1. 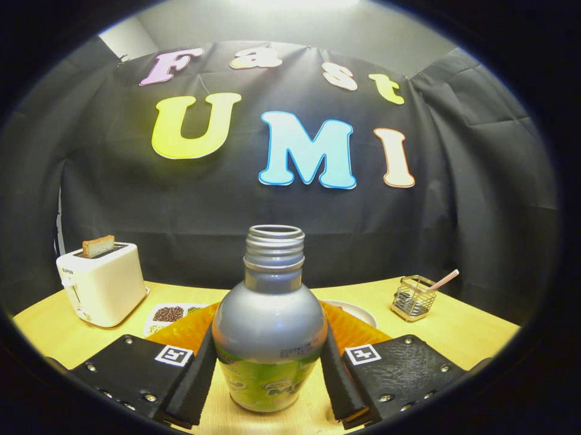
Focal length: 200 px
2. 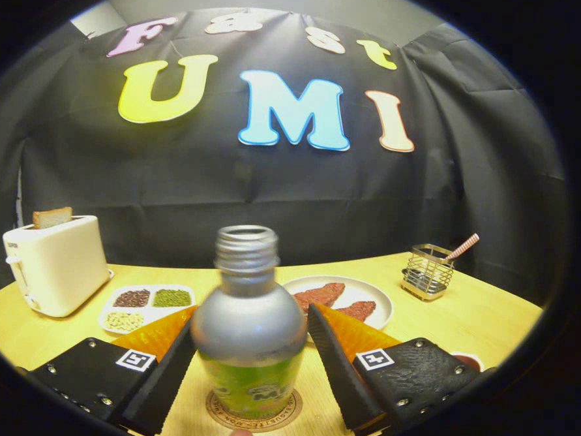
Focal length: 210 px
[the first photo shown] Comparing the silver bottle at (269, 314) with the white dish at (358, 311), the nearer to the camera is the silver bottle.
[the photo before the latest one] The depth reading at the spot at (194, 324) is 3.7 inches.
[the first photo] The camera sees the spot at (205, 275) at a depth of 21.2 inches.
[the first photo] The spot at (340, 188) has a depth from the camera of 25.3 inches.
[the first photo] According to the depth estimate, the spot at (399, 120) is 29.0 inches from the camera.
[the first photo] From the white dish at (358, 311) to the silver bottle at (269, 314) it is 15.1 inches.
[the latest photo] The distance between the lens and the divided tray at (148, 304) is 9.9 inches.
